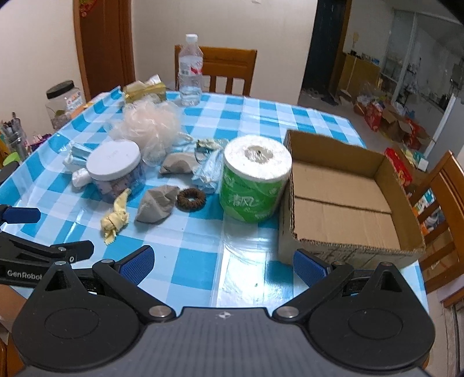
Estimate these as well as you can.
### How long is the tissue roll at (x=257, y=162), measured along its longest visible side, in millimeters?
136

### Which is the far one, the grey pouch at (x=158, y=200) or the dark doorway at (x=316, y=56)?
dark doorway

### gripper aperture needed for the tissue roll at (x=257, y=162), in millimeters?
88

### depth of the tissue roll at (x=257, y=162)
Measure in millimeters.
286

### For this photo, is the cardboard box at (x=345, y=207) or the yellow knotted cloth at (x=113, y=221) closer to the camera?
yellow knotted cloth

